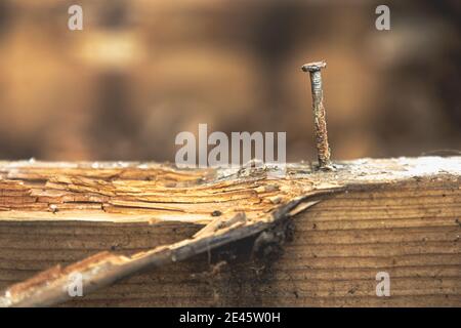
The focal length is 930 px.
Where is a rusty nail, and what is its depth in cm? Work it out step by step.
Position in the image: (319, 113)
Edge pixels: (313, 63), (325, 169)
Apparent size = √((325 − 313)² + (169 − 63)²) = 107 px
Physical size ≈ 3.7 cm
Distance = focal length × physical size ÷ apparent size = 930 × 3.7 ÷ 107 = 32.2 cm
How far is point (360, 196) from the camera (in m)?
0.301
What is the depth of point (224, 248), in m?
0.297
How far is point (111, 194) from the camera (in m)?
0.317
